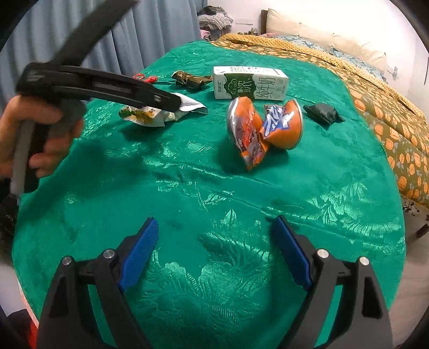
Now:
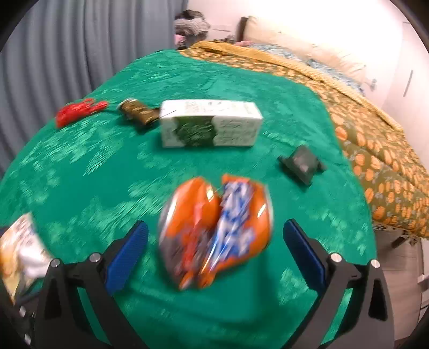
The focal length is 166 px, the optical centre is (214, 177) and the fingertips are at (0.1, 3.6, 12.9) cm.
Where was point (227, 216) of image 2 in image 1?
[271, 115]
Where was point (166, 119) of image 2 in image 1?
[218, 75]
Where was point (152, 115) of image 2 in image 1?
[202, 79]
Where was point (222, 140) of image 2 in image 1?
[260, 94]
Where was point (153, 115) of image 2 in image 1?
[203, 79]
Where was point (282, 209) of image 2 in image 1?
[309, 136]
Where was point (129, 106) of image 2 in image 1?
[181, 74]
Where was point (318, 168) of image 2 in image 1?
[336, 117]
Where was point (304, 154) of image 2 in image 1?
[324, 105]
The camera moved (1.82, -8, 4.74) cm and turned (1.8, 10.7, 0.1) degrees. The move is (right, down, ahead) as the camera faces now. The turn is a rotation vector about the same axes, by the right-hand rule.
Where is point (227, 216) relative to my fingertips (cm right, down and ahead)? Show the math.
Match in image 1: (271, 115)
Lens distortion: too large to triangulate
Estimated depth: about 10.4 cm
Right of the camera = (x - centre x) * depth / focal length = (227 - 214) * 10.4 / 166 = 0.8 cm
Down from the camera = (y - centre y) * depth / focal length = (216 - 177) * 10.4 / 166 = 2.4 cm
Offset = (right, down, depth) - fingertips = (0.8, 2.4, 10.4) - (0.1, 3.6, 12.9) = (0.7, -1.2, -2.5) cm
Between the fingers? maybe
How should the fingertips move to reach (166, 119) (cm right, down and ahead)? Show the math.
Match in image 1: (218, 75)
Lens distortion: too large to triangulate
Estimated depth: about 16.6 cm
Right of the camera: about -5.1 cm
Down from the camera: about -6.3 cm
Offset = (right, down, depth) - fingertips = (-5.1, -6.3, 16.6) - (0.1, 3.6, 12.9) = (-5.2, -9.9, 3.7) cm
Between the fingers? no
